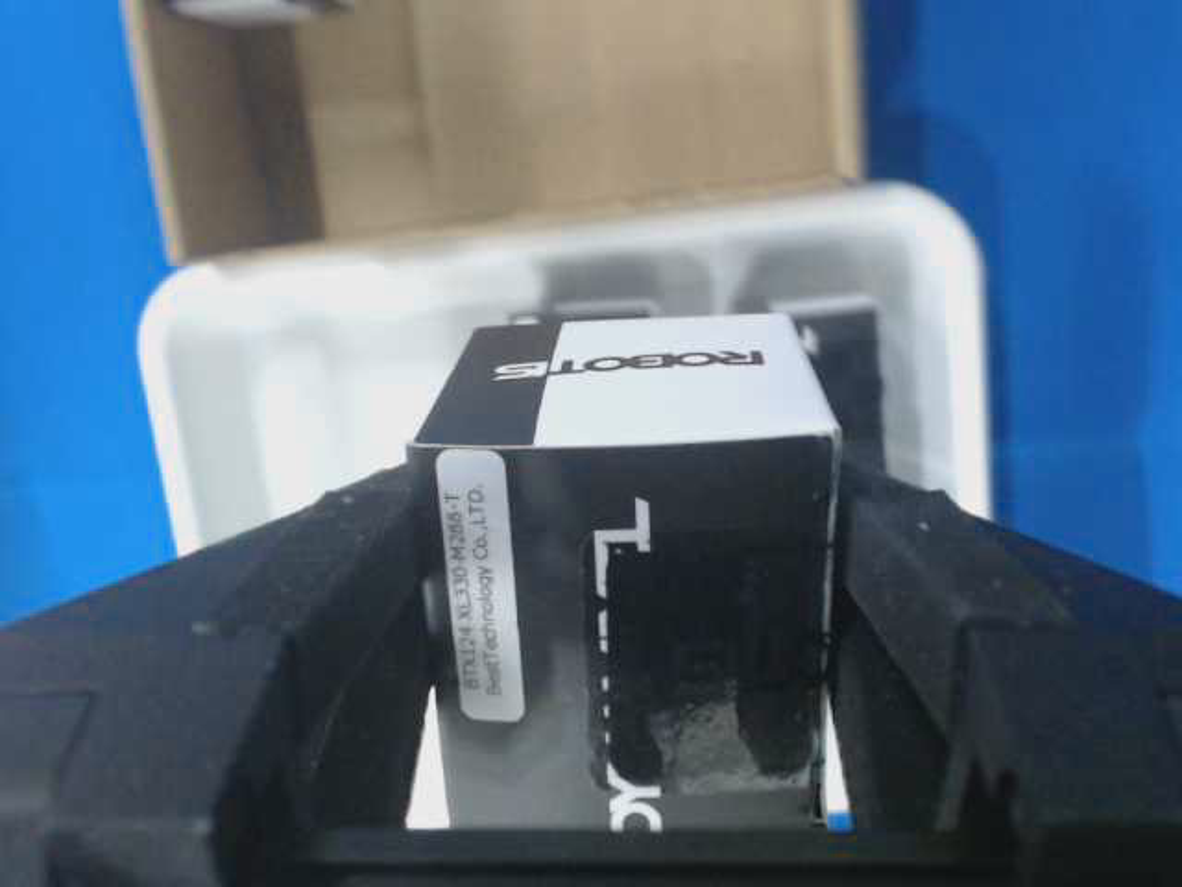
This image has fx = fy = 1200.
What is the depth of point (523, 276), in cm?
43.7
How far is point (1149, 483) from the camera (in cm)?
43.0
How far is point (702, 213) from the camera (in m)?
0.394
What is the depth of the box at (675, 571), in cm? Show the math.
Actual span: about 4.4 cm
Endpoints: (427, 576), (830, 569)
Apparent span = sqrt((830 - 427)^2 + (576 - 569)^2) = 403 px
Depth = focal length * actual span / apparent span = 1200 * 4.4 / 403 = 13.1 cm
